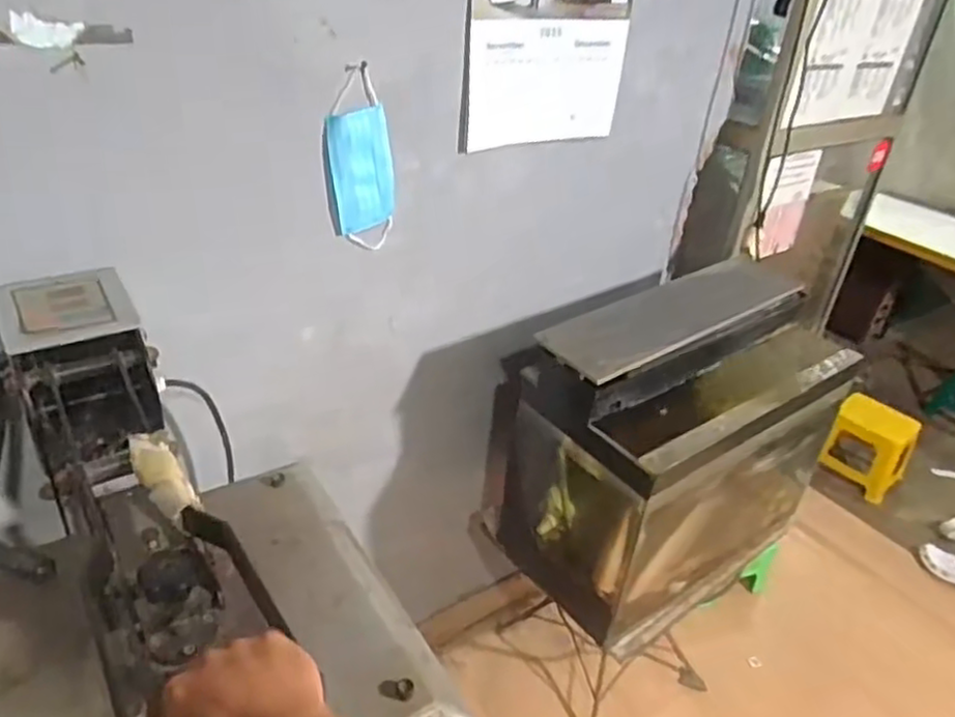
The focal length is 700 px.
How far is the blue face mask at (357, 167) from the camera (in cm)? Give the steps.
Endpoints: (347, 65), (368, 250)
True span ≈ 26.4 cm
Span in the image = √((368 − 347)² + (250 − 65)²) = 186 px
Depth = focal length × true span / span in the image = 700 × 26.4 / 186 = 99.4 cm
